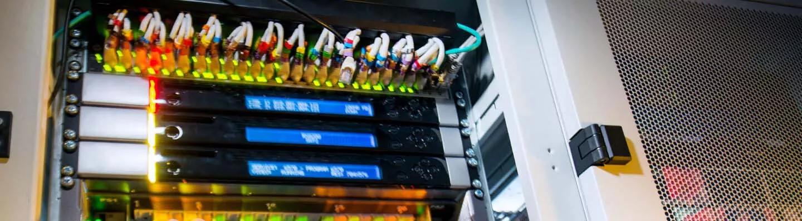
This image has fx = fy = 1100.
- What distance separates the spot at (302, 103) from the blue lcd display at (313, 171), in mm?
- 94 mm
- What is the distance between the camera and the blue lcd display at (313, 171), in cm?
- 130.2 cm
